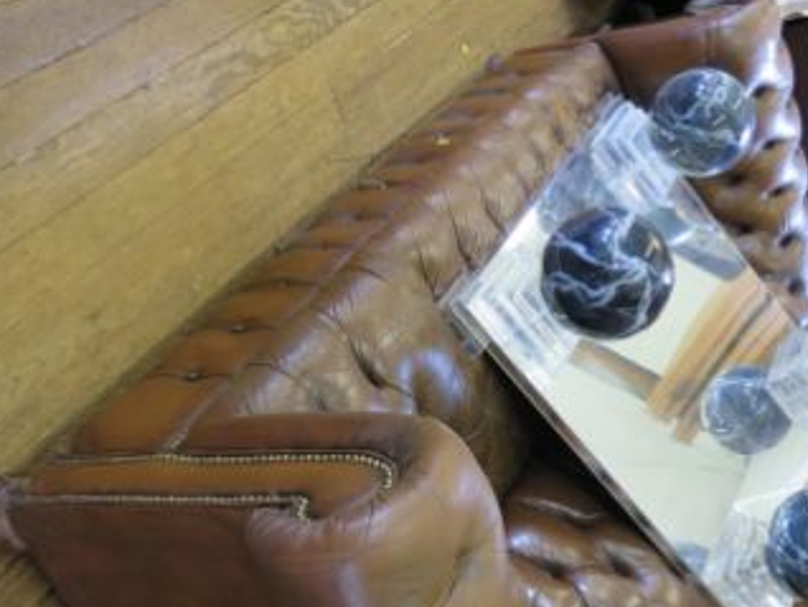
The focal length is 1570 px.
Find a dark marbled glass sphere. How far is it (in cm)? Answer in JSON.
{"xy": [608, 273], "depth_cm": 220.9}
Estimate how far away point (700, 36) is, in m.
2.93
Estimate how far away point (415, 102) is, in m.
3.09
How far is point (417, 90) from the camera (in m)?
3.11
